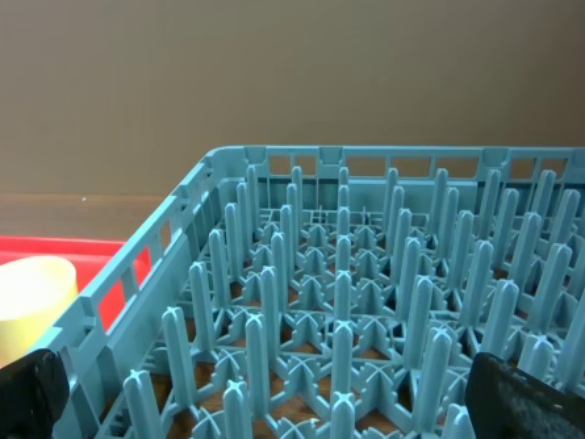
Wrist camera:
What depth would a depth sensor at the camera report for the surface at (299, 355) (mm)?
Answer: 332 mm
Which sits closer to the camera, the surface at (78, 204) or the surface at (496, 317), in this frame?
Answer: the surface at (496, 317)
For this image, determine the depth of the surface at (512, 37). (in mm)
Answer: 535 mm
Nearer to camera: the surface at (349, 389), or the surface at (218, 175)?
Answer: the surface at (349, 389)
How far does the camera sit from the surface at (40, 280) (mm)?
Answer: 298 mm
